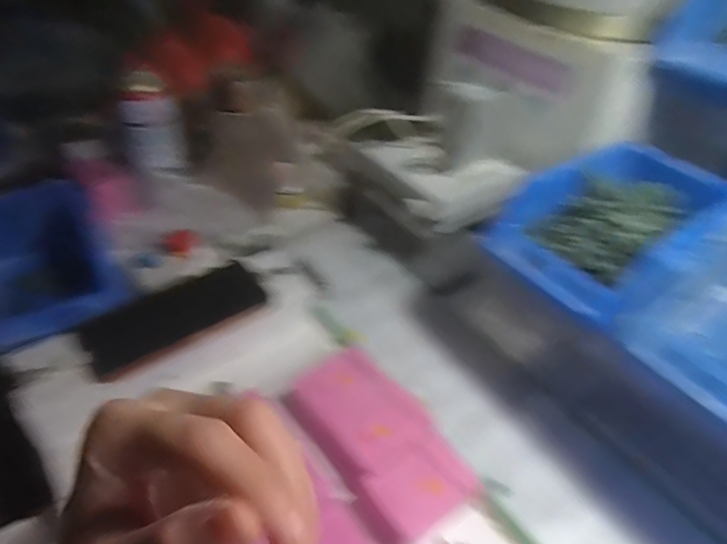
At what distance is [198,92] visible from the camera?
667 mm

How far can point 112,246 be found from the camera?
21.82 inches

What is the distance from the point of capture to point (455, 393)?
1.520 feet

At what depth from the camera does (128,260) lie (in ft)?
1.757

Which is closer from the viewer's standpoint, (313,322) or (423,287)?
(313,322)

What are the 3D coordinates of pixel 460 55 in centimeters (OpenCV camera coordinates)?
(11.2, -25.2, 59.7)

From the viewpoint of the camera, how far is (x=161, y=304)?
0.463 m

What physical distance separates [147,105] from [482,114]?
377mm

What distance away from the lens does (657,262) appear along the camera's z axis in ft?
1.128

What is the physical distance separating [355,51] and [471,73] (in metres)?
0.440

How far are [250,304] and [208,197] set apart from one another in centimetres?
19.1

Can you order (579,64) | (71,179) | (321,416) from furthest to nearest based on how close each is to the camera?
(71,179), (579,64), (321,416)

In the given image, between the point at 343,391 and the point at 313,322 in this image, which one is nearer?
the point at 343,391

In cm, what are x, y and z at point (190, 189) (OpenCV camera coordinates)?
(-20.5, -9.7, 60.7)

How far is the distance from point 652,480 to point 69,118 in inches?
38.67

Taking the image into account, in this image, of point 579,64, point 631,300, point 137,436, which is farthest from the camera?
point 579,64

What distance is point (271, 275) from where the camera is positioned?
1.702 ft

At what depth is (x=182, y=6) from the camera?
3.609 feet

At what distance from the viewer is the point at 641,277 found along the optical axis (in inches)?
13.70

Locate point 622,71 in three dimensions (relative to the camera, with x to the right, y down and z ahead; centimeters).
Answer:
(24.2, -18.7, 48.0)

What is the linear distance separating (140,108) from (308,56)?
437 millimetres

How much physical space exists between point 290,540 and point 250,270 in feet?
1.258

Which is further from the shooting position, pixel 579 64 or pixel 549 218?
pixel 579 64
